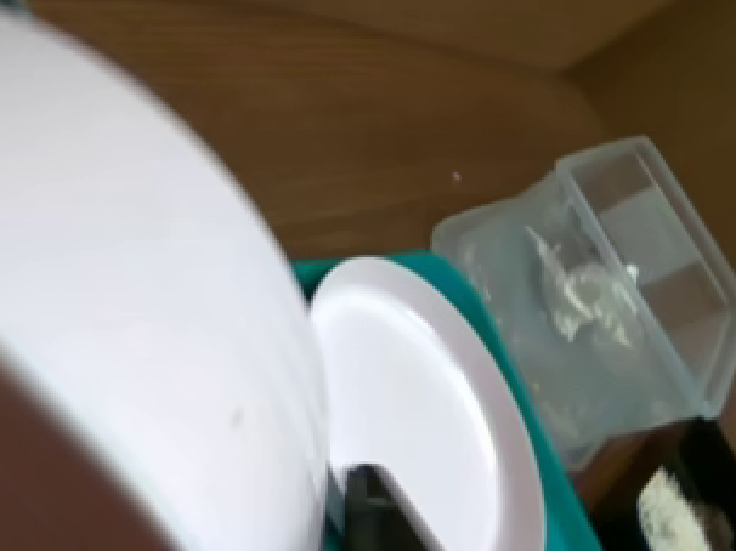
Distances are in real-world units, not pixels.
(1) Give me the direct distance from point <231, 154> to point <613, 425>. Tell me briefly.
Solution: Straight line: 31 cm.
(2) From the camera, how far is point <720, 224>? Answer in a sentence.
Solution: It's roughly 113 cm from the lens.
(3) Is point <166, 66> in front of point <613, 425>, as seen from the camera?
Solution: Yes.
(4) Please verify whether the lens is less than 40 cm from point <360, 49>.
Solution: No.
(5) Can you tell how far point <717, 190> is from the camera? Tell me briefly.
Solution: Somewhere near 112 cm.
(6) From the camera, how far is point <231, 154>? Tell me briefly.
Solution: 42 cm or so.
